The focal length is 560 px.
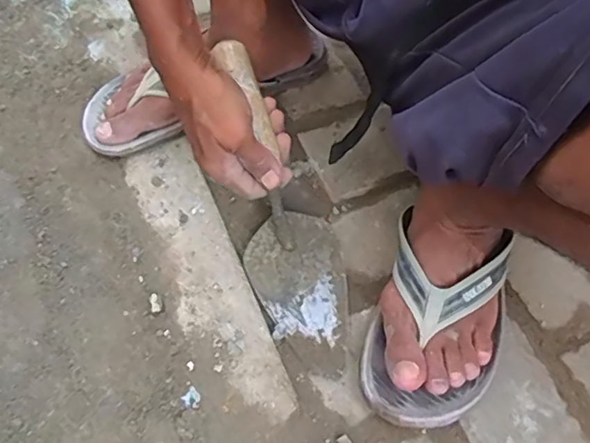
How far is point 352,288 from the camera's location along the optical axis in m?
0.526

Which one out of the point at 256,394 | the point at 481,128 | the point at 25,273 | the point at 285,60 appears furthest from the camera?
the point at 285,60

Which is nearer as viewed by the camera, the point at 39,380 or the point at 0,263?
the point at 39,380

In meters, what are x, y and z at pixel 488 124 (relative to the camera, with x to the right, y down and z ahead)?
(0.096, -0.048, 0.276)

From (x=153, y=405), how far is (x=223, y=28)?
0.361 metres

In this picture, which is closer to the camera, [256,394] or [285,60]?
[256,394]

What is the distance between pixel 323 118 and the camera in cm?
62.8

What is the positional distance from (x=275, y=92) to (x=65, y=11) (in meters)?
0.313

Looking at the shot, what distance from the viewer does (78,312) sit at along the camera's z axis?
502 millimetres

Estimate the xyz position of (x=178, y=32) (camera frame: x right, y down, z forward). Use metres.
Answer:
(-0.088, -0.142, 0.421)

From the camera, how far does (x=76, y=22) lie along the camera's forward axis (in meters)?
0.707

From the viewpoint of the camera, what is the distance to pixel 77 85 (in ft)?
2.145

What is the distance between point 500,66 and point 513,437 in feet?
1.068

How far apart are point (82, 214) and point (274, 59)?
0.256 metres

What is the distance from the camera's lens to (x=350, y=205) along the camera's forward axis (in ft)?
1.897

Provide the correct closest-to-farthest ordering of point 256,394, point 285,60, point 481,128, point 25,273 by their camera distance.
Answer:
point 481,128 < point 256,394 < point 25,273 < point 285,60

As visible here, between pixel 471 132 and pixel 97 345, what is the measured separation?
36.5 centimetres

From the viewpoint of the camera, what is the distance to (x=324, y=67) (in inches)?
25.78

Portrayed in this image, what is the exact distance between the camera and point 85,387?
464mm

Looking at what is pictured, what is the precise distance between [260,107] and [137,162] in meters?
0.168

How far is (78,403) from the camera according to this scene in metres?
0.456

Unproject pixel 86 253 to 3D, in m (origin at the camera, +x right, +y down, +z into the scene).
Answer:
(-0.200, 0.031, 0.535)

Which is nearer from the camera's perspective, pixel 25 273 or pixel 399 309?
pixel 399 309
